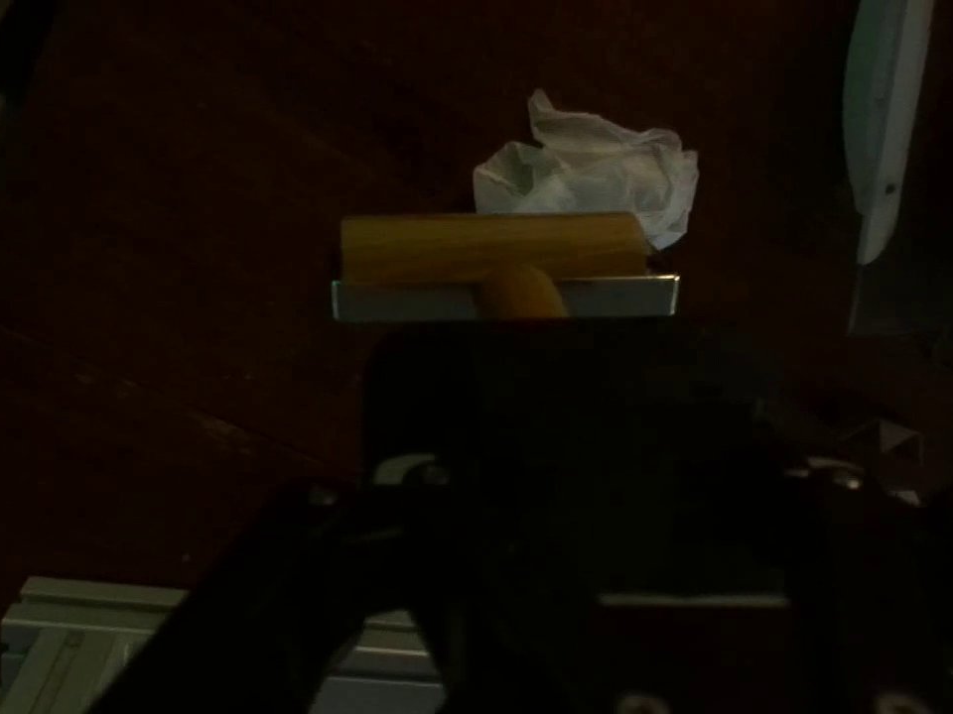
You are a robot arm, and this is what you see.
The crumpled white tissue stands 2 cm high.
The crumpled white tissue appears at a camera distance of 37 cm.
